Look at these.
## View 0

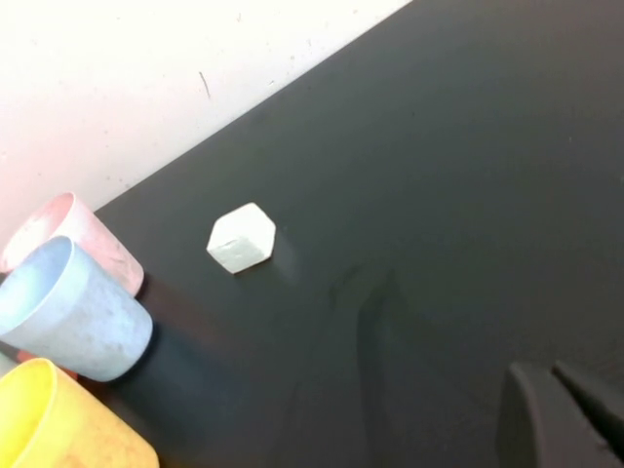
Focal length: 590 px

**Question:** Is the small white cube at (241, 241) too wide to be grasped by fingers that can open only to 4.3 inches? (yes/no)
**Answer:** no

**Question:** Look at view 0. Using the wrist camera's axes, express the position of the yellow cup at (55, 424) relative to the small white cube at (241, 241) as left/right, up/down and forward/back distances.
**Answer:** 2.9 inches to the left, then 3.3 inches down, then 4.4 inches back

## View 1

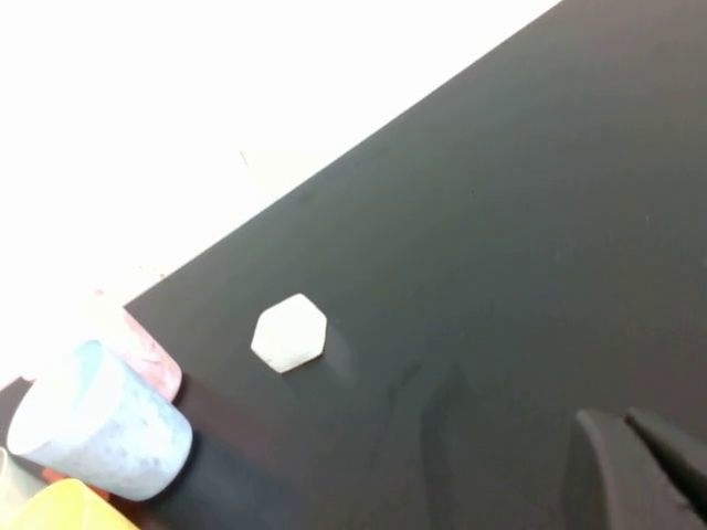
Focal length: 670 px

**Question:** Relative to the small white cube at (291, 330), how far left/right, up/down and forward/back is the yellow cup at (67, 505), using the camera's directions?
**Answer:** 4.0 inches to the left, then 3.1 inches down, then 2.7 inches back

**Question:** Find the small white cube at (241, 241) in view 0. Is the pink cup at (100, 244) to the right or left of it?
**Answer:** left

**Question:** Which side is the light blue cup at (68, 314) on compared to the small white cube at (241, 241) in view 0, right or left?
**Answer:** left

